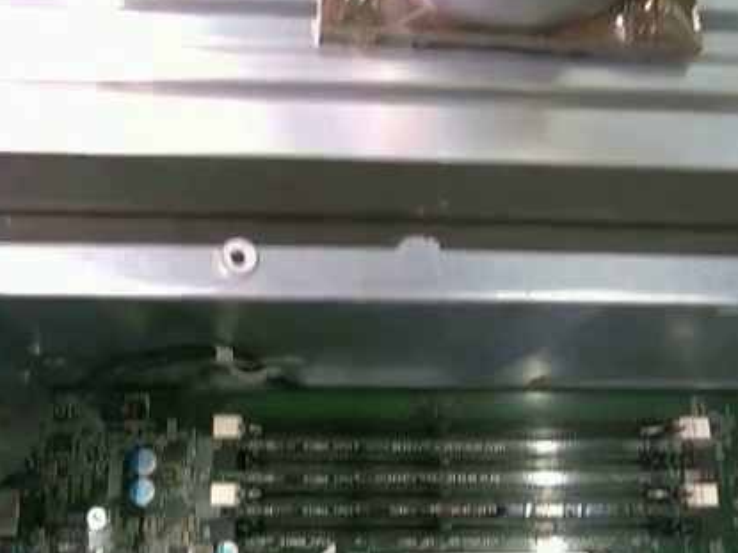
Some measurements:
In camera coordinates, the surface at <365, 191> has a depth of 92 millimeters.
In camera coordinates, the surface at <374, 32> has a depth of 294 millimeters.
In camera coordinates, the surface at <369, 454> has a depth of 231 millimeters.
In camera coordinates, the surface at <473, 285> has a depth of 92 millimeters.
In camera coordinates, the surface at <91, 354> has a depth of 172 millimeters.
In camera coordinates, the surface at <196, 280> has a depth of 87 millimeters.
